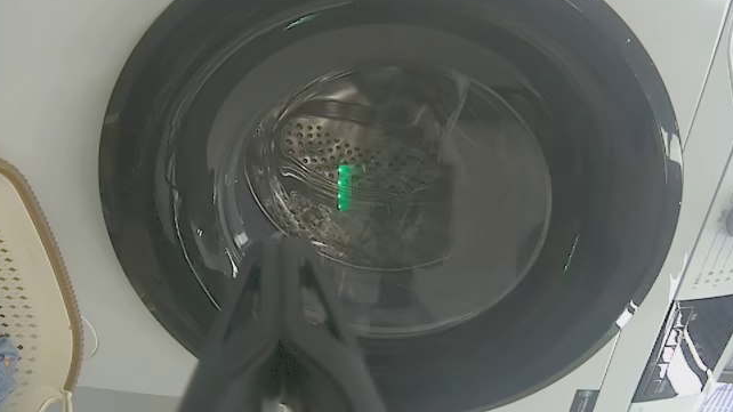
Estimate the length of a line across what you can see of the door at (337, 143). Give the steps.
Physical size ≈ 43.7 cm
Edge pixels: (119, 73), (665, 250)
Size in pixels = sqrt((665 - 119)^2 + (250 - 73)^2) = 574 px
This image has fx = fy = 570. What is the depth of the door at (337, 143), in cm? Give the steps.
Distance from the camera = focal length * physical size / size in pixels = 570 * 43.7 / 574 = 43.4 cm
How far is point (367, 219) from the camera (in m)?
0.54
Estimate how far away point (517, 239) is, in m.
0.50
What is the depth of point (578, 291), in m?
0.47
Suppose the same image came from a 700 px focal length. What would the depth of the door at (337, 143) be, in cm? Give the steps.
Distance from the camera = focal length * physical size / size in pixels = 700 * 43.7 / 574 = 53.3 cm
